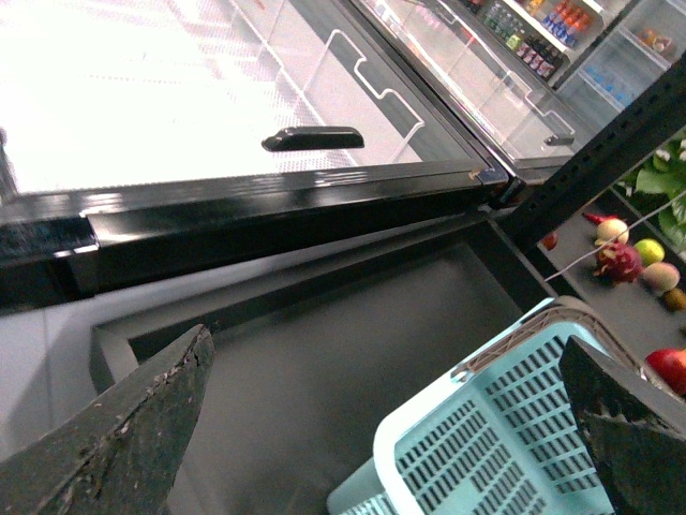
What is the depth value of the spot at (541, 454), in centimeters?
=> Approx. 60 cm
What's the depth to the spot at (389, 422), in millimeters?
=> Approx. 331 mm
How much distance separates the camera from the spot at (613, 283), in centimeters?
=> Approx. 113 cm
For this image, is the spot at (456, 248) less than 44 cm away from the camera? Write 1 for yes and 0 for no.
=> 0
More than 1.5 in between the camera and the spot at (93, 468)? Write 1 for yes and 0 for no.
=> 1
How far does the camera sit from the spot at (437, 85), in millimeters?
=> Approx. 947 mm
